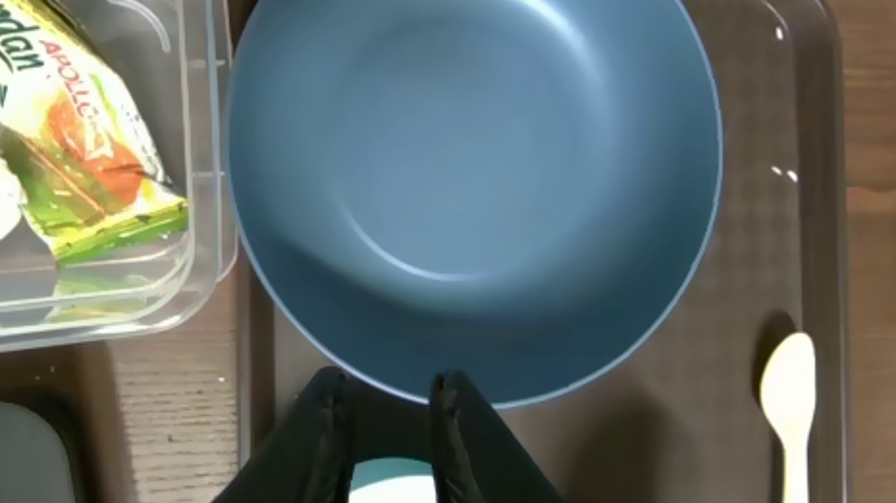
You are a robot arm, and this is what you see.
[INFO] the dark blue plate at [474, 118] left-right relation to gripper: right
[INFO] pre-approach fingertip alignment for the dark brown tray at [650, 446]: right 129 mm, then down 179 mm
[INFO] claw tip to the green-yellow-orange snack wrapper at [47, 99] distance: 195 mm
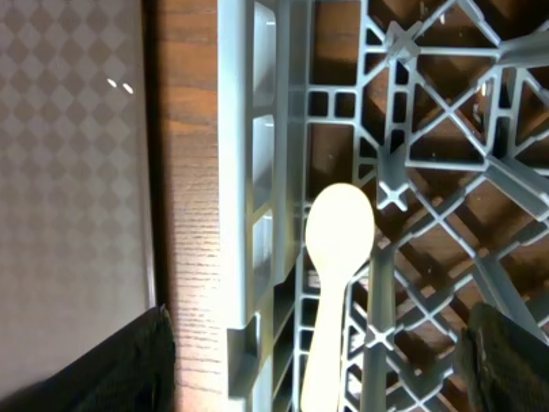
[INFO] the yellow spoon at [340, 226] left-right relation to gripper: right
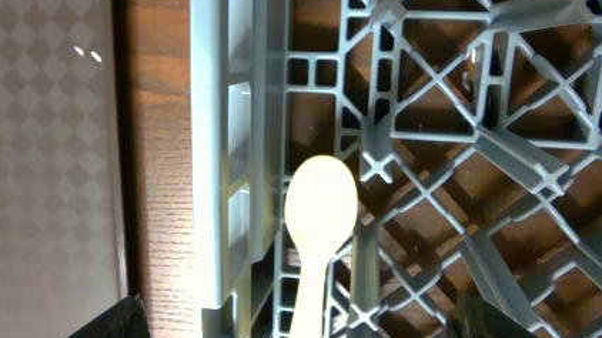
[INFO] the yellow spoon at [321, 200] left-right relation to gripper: right
